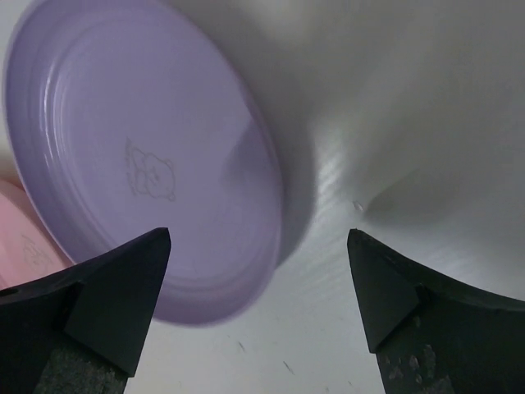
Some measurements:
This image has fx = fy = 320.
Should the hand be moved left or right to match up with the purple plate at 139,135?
I'd say left.
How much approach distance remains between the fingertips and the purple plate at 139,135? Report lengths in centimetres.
The purple plate at 139,135: 7.4 cm.
